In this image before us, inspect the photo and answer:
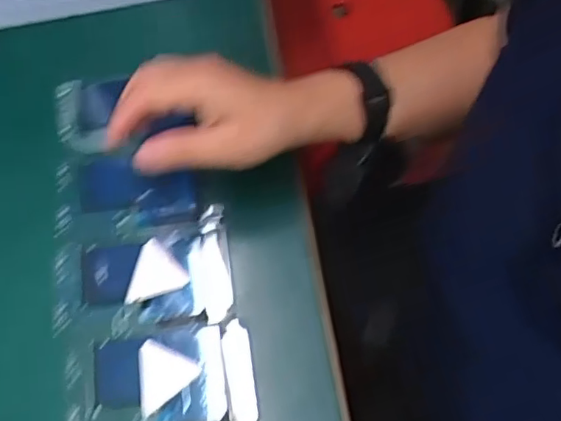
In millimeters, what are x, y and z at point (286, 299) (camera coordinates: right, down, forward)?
(5, 67, 426)

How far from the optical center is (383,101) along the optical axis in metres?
0.410

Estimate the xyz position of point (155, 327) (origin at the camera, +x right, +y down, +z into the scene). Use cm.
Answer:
(-8.9, 8.4, 40.5)

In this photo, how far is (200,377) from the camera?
39.1cm

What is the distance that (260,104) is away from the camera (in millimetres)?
377

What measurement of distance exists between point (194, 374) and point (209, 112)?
0.590 ft

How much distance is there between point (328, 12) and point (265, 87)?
1.844 ft

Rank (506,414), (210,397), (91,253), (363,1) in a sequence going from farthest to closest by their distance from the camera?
1. (363,1)
2. (91,253)
3. (210,397)
4. (506,414)

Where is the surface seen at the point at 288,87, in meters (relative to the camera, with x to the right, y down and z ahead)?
(0.005, -0.085, 0.389)

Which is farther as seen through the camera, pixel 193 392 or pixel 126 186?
pixel 126 186

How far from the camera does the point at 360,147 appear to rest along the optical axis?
0.420m

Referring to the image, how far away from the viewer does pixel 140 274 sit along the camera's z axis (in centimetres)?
41.9

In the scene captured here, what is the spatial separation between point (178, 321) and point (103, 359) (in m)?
0.058

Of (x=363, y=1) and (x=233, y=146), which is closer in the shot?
(x=233, y=146)

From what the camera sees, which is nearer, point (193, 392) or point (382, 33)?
point (193, 392)

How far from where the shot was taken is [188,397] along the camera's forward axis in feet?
1.265

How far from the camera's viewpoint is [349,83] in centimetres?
39.7

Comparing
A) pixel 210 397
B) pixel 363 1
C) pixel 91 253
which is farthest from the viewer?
pixel 363 1

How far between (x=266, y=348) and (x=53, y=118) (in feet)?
1.200

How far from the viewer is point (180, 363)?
0.395 m

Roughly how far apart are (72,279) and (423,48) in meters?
0.319

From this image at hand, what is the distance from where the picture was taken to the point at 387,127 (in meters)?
0.421

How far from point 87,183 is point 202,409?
197 millimetres
